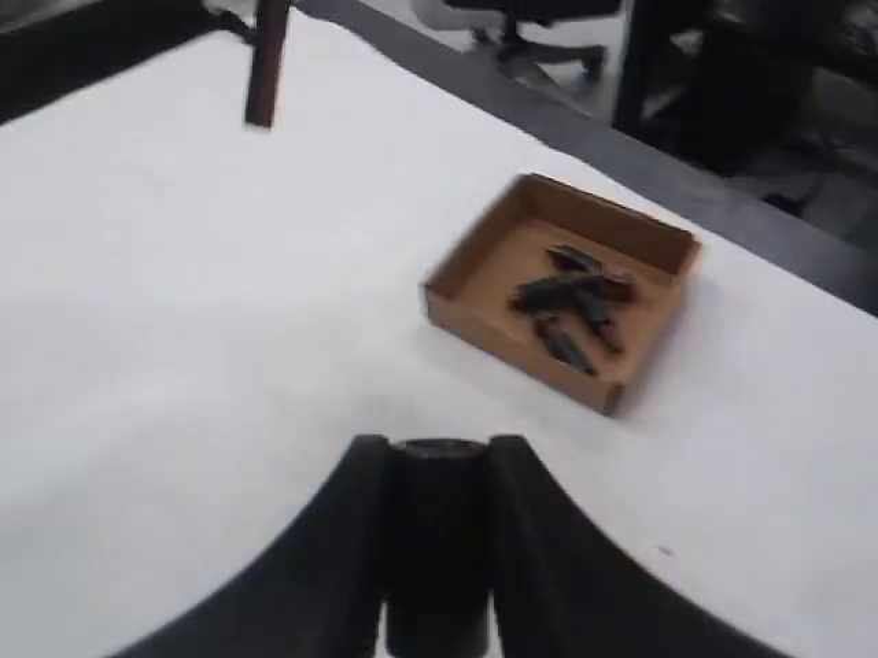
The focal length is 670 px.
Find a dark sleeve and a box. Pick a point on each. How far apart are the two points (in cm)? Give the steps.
Dark sleeve: pixel (436, 542), depth ≈ 10.3 cm
Box: pixel (480, 281), depth ≈ 53.4 cm
Gap across the image ≈ 6.2 cm
Depth gap = 53.4 - 10.3 = 43.1 cm
Straight-line distance = sqrt(gap across the image^2 + depth gap^2) = sqrt(6.2^2 + 43.1^2) = 43.5 cm
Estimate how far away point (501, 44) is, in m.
1.725
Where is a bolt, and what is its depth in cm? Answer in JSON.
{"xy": [264, 62], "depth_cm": 25.4}
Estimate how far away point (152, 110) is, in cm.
69.4
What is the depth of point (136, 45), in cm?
115.7
